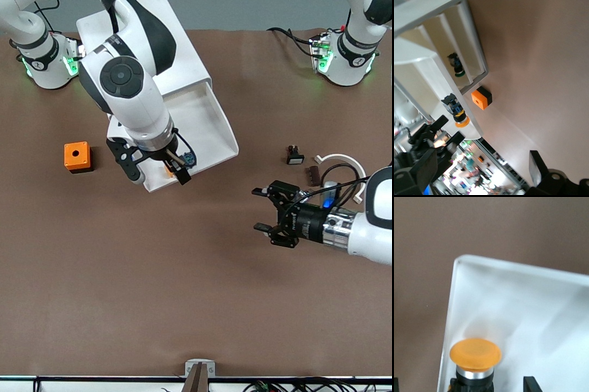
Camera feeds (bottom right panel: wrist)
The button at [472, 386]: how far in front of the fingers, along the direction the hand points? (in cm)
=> 0.8 cm more.
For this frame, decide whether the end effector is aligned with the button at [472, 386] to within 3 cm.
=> yep
